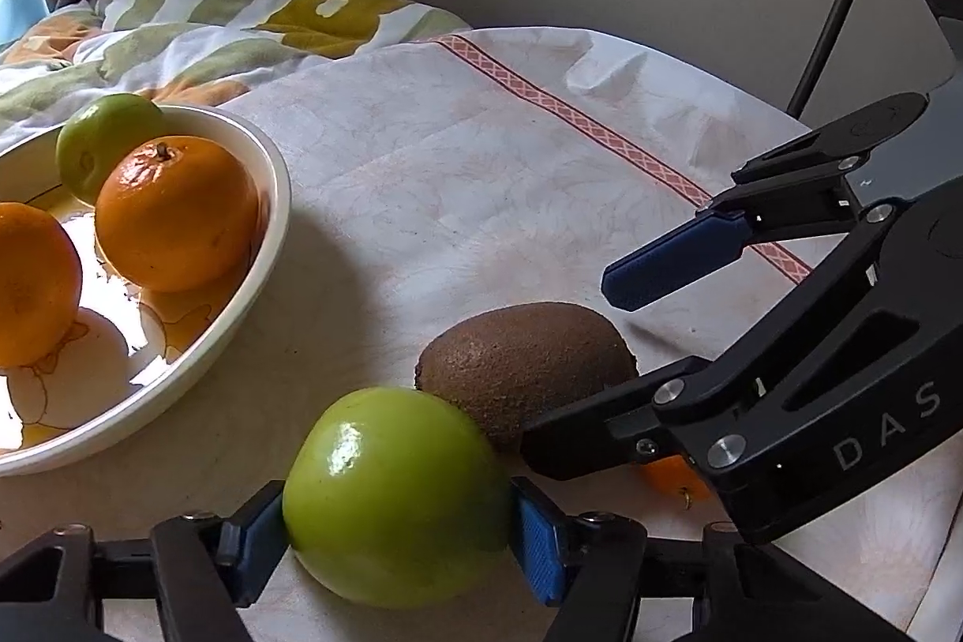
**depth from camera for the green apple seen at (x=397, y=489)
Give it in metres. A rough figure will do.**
~0.12 metres

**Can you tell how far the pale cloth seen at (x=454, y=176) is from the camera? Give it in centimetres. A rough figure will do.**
~27 centimetres

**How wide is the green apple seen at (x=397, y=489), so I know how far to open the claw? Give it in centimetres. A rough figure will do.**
~5 centimetres

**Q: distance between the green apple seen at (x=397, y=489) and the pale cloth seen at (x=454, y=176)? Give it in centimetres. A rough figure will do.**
~19 centimetres

